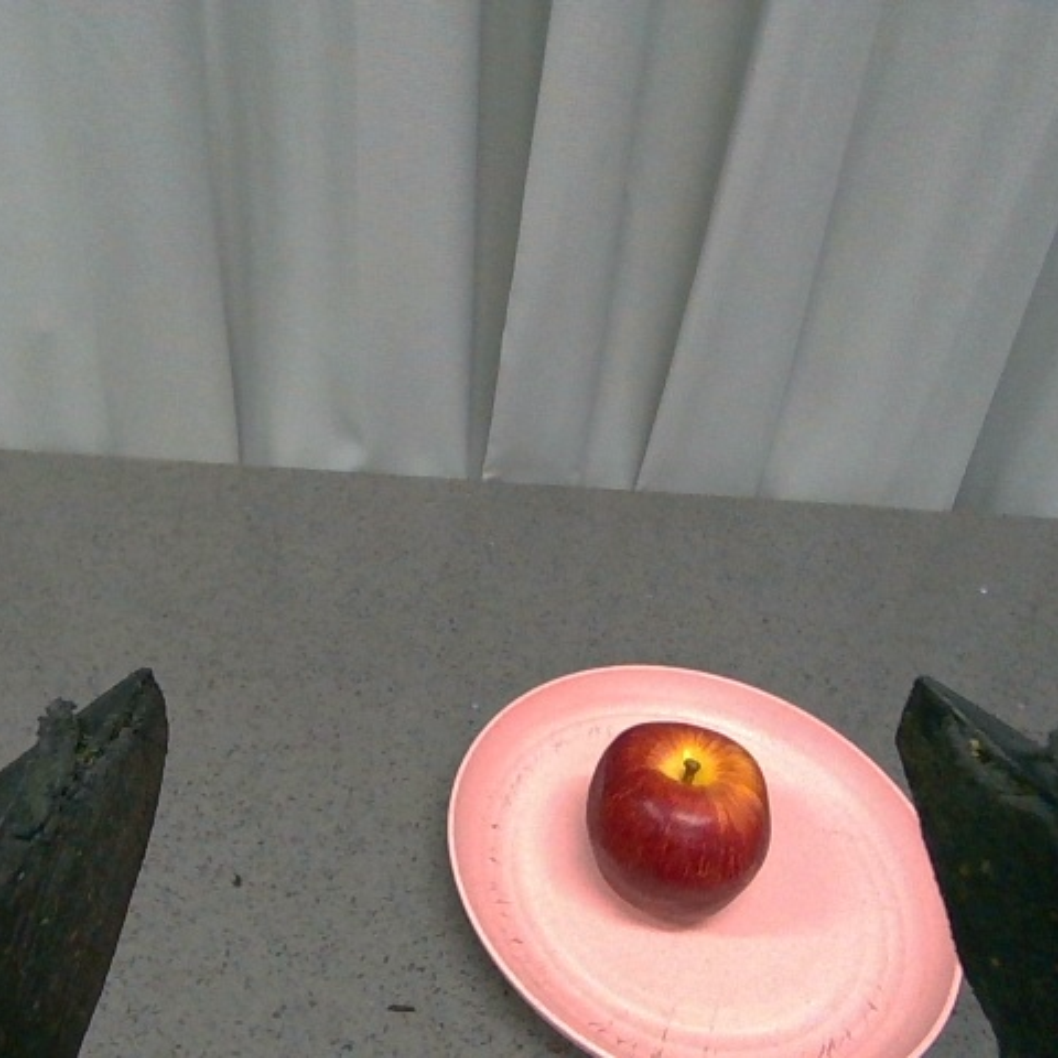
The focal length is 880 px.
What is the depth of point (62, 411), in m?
0.713
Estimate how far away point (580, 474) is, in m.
0.730
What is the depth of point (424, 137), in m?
0.588
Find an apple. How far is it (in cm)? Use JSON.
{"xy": [682, 818], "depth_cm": 35.5}
